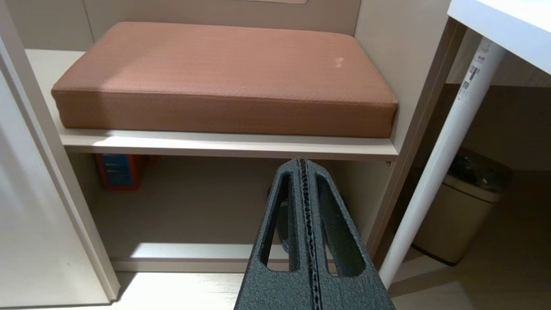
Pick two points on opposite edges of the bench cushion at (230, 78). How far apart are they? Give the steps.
True size ≈ 66.8 cm
Edge pixels: (64, 73), (386, 83)
Size in pixels = √((386 - 64)² + (83 - 73)²) = 322 px
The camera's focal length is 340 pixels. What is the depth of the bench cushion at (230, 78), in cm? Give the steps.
Distance = focal length × true size / size in pixels = 340 × 66.8 / 322 = 70.5 cm
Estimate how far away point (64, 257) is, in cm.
71.8
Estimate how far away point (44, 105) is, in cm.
53.9
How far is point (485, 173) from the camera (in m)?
0.85
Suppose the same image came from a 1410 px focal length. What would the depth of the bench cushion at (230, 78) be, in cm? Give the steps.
Distance = focal length × true size / size in pixels = 1410 × 66.8 / 322 = 292.5 cm
